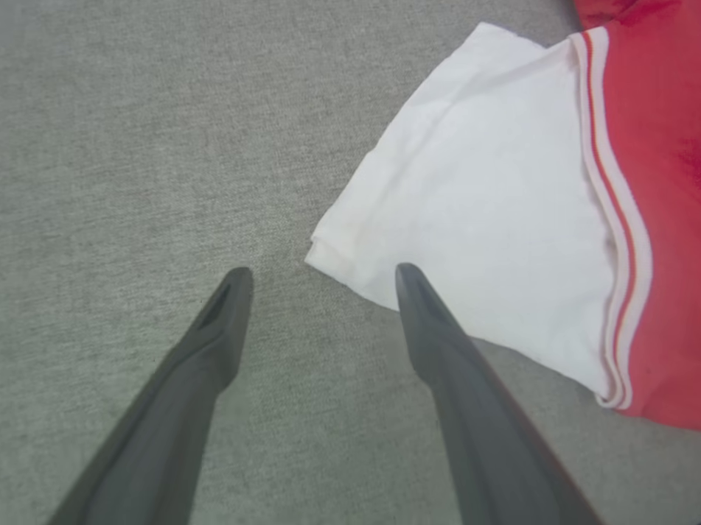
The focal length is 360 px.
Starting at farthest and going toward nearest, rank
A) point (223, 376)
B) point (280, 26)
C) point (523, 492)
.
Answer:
point (280, 26) > point (223, 376) > point (523, 492)

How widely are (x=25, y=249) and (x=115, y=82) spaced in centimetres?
7.8

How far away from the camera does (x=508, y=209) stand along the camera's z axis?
14.7 cm

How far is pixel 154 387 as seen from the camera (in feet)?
0.220

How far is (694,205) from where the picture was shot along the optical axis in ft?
0.473

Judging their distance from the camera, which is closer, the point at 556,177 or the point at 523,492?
the point at 523,492

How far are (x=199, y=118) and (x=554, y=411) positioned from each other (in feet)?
0.609

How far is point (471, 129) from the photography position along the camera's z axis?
0.151m

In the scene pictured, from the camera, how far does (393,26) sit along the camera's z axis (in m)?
0.165

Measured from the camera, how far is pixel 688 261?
0.464 ft

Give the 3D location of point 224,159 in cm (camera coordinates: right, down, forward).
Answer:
(-5.1, -4.2, 14.2)

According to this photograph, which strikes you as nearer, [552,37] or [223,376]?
[223,376]

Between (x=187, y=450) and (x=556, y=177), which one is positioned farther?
(x=556, y=177)

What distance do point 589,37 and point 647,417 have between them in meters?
0.163

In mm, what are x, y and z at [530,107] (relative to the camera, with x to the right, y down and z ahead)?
(79, -68, 155)

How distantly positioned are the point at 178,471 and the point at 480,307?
4.53 inches

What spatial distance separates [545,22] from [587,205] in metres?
0.102

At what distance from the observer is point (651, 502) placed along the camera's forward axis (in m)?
0.138

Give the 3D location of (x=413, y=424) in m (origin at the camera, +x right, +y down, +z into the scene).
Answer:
(0.023, 0.060, 0.133)

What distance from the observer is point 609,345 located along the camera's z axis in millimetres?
140

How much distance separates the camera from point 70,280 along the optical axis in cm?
12.6

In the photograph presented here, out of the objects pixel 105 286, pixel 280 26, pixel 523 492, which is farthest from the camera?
pixel 280 26

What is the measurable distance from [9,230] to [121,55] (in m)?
0.088
